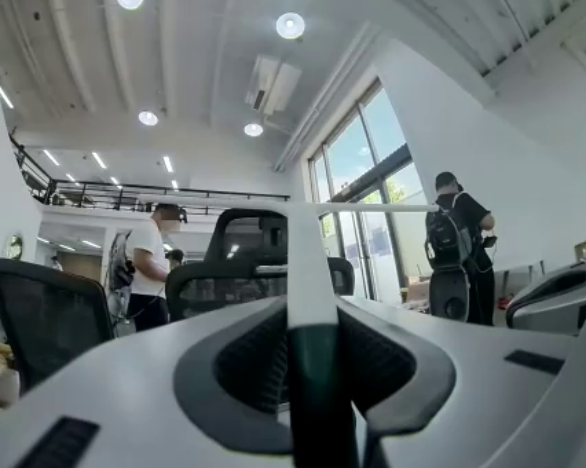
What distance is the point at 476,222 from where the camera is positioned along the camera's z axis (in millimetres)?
1086

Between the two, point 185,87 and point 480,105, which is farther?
point 185,87

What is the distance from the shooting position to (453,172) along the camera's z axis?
1.992 m

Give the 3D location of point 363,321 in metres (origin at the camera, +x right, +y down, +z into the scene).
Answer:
(0.027, 0.035, 0.078)

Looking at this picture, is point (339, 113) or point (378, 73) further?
point (339, 113)

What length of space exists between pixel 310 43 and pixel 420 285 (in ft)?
15.746

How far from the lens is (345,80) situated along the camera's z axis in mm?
3551

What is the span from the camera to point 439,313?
1179 millimetres

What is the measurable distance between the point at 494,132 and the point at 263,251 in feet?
8.556

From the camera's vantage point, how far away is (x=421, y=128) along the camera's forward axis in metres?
2.294

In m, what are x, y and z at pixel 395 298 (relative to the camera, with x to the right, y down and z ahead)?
(1.774, 1.178, 3.431)

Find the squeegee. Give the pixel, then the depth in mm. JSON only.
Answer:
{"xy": [311, 255], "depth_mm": 110}

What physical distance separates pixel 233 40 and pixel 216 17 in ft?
1.994

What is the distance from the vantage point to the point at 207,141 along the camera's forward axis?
5.554 meters

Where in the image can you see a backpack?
[451,240]

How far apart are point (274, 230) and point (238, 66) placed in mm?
5115

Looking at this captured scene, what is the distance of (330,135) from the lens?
4896 millimetres

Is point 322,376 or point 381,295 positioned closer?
point 322,376

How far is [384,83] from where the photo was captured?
2.773 meters
